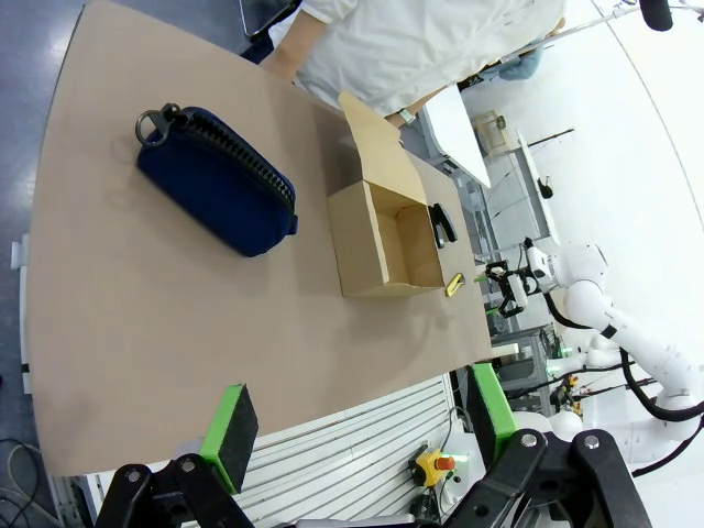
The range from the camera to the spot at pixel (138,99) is 43.2 cm.
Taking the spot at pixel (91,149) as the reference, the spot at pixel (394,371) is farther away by 37.0 cm.
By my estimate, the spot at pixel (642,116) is 323.0 cm from the camera.
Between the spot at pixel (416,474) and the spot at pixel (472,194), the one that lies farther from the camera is the spot at pixel (472,194).
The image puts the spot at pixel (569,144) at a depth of 375.0 cm.
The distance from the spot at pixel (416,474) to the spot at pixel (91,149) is 98.3 cm.
